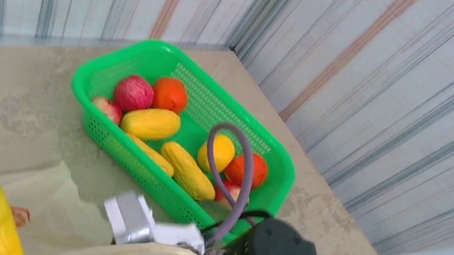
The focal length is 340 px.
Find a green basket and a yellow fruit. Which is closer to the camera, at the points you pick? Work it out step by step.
Green basket: pixel (153, 60), depth ≈ 64.9 cm
Yellow fruit: pixel (147, 124), depth ≈ 56.6 cm
Depths: 56.6 < 64.9
Closer to the camera: yellow fruit
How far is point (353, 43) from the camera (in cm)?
78.6
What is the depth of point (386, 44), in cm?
73.7
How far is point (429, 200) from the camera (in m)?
0.72
